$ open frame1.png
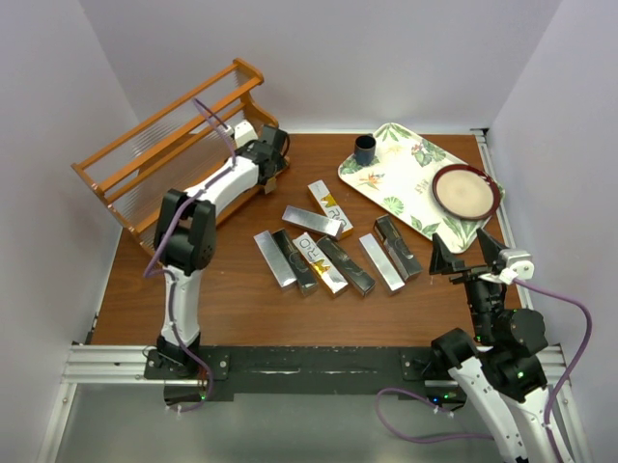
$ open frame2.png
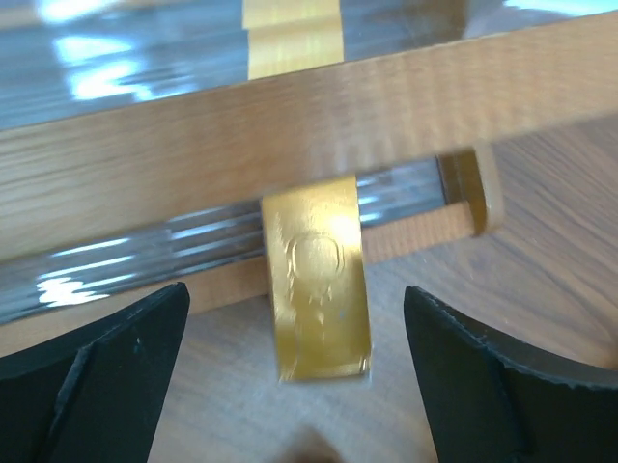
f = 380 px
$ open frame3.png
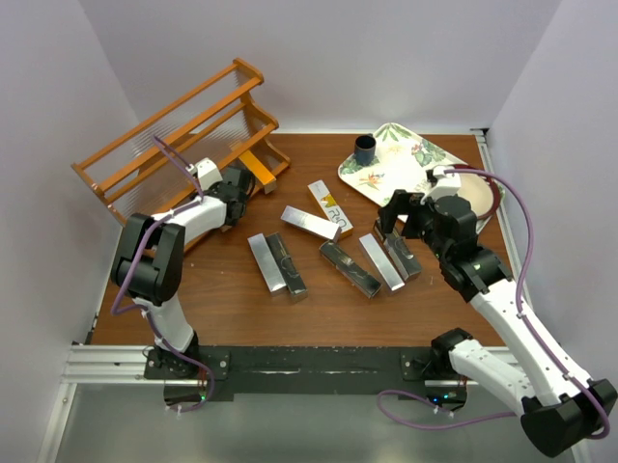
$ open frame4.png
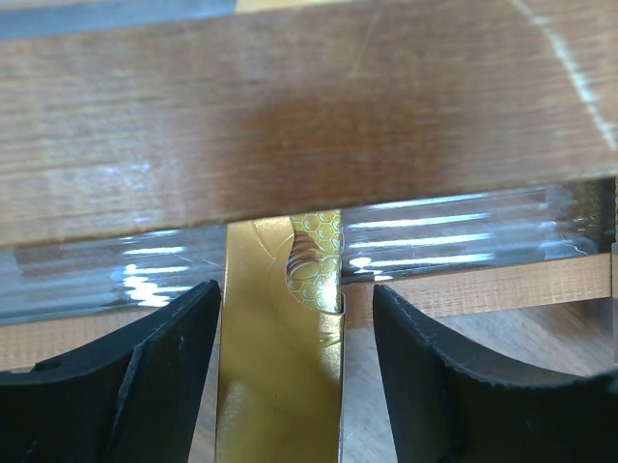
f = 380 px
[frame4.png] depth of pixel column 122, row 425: 75 millimeters
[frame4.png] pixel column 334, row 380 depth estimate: 109 millimeters
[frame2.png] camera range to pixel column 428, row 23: 212 millimeters
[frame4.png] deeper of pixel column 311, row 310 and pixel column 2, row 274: pixel column 2, row 274
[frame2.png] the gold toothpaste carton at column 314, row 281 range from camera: 153 millimeters
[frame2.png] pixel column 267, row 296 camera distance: 223 millimeters
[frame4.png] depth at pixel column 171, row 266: 190 millimeters
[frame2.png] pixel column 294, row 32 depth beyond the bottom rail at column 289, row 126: 87 millimeters
